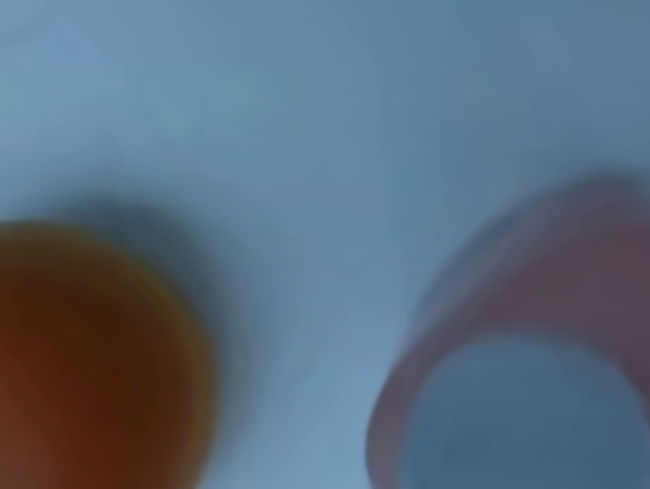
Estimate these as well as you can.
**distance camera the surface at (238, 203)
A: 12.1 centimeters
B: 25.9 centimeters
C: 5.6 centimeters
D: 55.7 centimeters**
B

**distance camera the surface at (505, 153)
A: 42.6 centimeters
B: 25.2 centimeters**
B

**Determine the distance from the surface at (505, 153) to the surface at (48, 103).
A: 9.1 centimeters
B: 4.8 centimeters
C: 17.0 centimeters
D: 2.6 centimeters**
A

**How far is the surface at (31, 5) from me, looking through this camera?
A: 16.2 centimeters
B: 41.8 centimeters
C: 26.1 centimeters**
C

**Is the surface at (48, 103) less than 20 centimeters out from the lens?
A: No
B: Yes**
A

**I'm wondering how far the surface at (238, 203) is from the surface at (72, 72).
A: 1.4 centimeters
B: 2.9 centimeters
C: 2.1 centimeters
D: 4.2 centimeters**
D

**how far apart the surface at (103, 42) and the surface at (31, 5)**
1.6 centimeters

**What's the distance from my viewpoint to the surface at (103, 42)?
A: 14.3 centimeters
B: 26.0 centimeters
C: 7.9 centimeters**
B

